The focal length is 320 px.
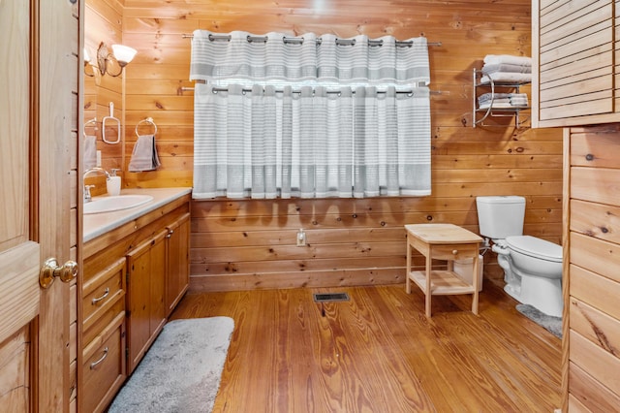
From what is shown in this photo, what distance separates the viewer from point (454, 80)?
2916 mm

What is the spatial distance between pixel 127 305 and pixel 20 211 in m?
1.10

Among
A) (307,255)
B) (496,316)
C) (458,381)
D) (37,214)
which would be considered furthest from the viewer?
(307,255)

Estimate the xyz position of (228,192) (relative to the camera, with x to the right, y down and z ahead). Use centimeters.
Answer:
(-67, -11, 264)

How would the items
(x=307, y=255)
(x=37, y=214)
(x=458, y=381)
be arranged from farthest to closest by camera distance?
1. (x=307, y=255)
2. (x=458, y=381)
3. (x=37, y=214)

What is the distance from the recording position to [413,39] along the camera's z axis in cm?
274

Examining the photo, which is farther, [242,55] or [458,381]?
[242,55]

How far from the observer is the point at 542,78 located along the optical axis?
46.6 inches

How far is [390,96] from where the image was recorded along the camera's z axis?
2715 mm

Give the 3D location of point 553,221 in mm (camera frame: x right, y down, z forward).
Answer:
(2320, 143, 3086)

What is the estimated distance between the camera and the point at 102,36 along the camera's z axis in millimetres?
2316

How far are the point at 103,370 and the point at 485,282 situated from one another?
9.82 feet

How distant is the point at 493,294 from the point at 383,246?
3.27ft

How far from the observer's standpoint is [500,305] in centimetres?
254

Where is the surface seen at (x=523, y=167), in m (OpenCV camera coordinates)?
(2.00, -0.37, 3.04)

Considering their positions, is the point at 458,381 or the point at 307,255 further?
the point at 307,255

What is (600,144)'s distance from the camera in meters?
1.14

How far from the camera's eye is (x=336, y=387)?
164cm

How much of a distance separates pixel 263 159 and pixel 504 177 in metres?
2.22

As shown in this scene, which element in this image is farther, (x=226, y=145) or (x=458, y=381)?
(x=226, y=145)

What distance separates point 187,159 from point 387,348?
213 cm

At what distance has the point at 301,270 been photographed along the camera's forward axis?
290 cm

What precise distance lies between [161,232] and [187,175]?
0.89 meters
